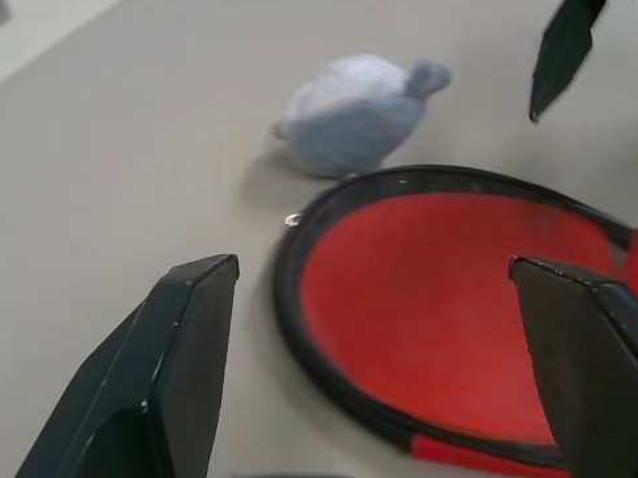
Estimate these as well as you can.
[request] How much distance separates the camera from the spot at (150,331)? (Unit: mm) A rough figure will do. Number only.
[reply] 68
[request] farther from camera: the spot at (550,299) or the spot at (435,74)?
[reply] spot at (435,74)
[request] Is the camera closer to the spot at (137,316) than to the spot at (460,423)? True or false?
[reply] True.
[request] Let me know the depth of the spot at (104,378). (Unit: mm) A rough figure will do. Number only.
[reply] 63
[request] Measure the straight-line distance from the spot at (150,331) to the spot at (104,378). (Unit: mm) A rough figure will do. Number only.
[reply] 8
[request] Depth reading at the spot at (375,145)? (Unit: mm) A rough figure will do. Number only.
[reply] 300
